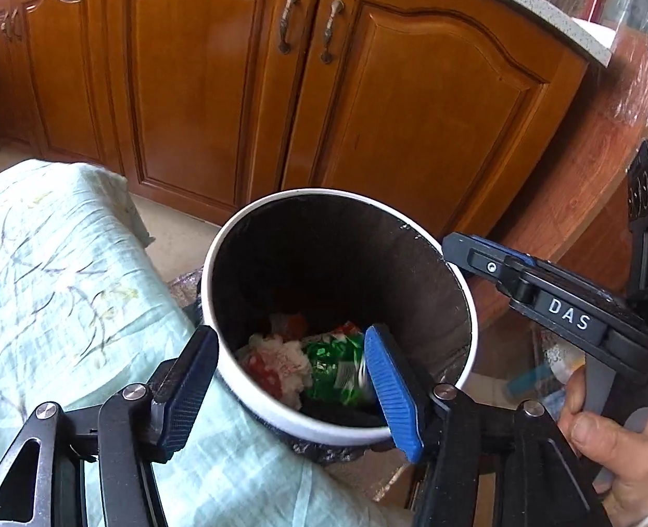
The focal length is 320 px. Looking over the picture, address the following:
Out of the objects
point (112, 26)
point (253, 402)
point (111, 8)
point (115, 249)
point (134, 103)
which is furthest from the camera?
point (134, 103)

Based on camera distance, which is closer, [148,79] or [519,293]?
[519,293]

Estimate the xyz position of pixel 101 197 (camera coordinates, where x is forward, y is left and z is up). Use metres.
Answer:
(0.250, 0.211, 0.062)

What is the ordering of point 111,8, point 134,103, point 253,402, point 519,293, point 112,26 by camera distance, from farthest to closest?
point 134,103, point 112,26, point 111,8, point 253,402, point 519,293

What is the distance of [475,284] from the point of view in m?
0.755

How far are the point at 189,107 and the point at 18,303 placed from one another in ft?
1.764

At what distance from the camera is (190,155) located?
654mm

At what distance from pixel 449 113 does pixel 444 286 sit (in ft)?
1.165

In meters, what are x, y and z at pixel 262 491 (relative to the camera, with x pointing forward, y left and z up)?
(0.144, 0.030, -0.127)

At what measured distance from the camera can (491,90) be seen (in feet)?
1.366

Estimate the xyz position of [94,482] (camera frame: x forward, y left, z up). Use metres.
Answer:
(0.116, 0.125, -0.130)

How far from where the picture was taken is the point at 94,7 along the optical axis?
38.2cm

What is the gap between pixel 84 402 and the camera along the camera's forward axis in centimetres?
14.1

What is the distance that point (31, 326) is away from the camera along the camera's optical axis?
0.506 feet

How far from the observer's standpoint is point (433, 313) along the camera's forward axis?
10.79 inches

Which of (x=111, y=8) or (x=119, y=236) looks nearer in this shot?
(x=119, y=236)

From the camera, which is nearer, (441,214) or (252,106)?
(252,106)

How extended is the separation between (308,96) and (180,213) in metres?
0.524

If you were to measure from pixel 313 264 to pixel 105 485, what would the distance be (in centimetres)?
27.9

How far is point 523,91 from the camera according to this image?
1.304 ft

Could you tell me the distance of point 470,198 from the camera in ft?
1.897

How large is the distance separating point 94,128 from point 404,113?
30.34 inches

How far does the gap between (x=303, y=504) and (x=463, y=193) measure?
58.1 cm
